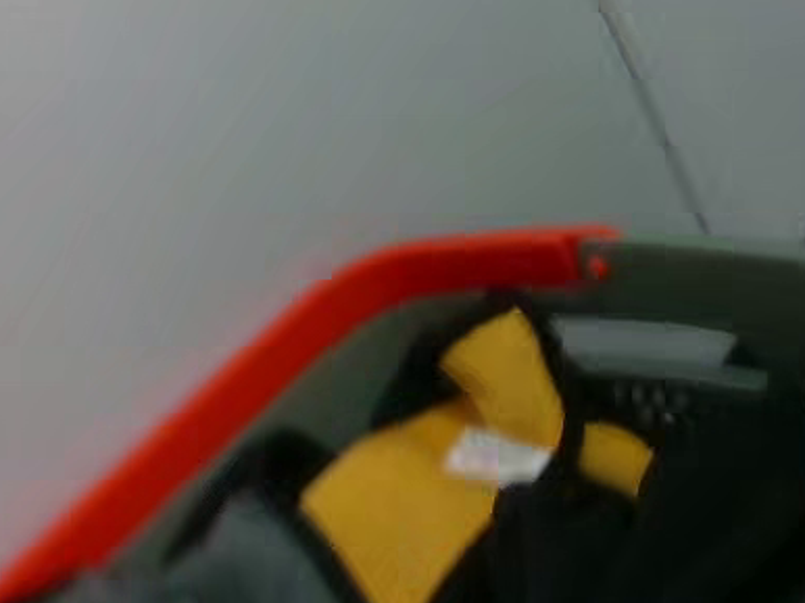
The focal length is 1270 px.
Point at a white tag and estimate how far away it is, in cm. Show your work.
Pixel: (480, 455)
Edges: (450, 449), (542, 468)
Span in pixels = √((542 − 450)² + (468 − 449)²) = 94 px
Actual span ≈ 3.0 cm
Depth = focal length × actual span / span in pixels = 1270 × 3.0 / 94 = 40.5 cm
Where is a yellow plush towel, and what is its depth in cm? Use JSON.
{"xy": [388, 508], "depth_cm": 38.8}
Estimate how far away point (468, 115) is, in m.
0.546
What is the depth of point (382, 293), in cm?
50.2
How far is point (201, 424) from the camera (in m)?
0.459
